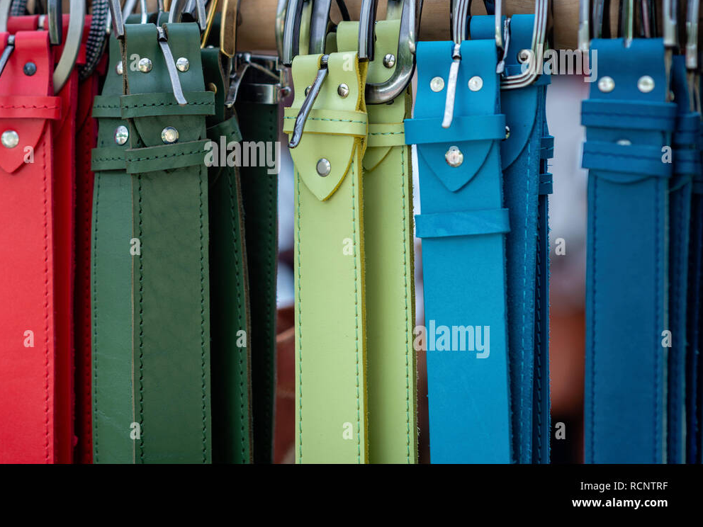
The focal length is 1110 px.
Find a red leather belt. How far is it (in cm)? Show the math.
Position in the image: (20, 256)
Edges: (17, 35), (24, 462)
Size in the image = √((24 − 17)² + (462 − 35)²) = 427 px
Physical size ≈ 16.7 cm
Distance = focal length × physical size / size in the image = 1110 × 16.7 / 427 = 43.4 cm
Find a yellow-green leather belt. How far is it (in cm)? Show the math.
Position in the image: (386, 258)
Edges: (379, 23), (397, 461)
Size in the image = √((397 − 379)² + (461 − 23)²) = 438 px
Physical size ≈ 16.1 cm
Distance = focal length × physical size / size in the image = 1110 × 16.1 / 438 = 40.8 cm
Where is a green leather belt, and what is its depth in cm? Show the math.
Position in the image: (155, 251)
Edges: (151, 23), (151, 462)
Size in the image = 462 − 23 = 439 px
Physical size ≈ 16.7 cm
Distance = focal length × physical size / size in the image = 1110 × 16.7 / 439 = 42.2 cm
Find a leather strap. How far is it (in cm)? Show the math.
Position in the image: (525, 246)
Edges: (518, 18), (533, 460)
Size in the image = √((533 − 518)² + (460 − 18)²) = 442 px
Physical size ≈ 15.7 cm
Distance = focal length × physical size / size in the image = 1110 × 15.7 / 442 = 39.4 cm
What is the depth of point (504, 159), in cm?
39.9
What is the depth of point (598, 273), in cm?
38.8
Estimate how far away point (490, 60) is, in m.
0.391
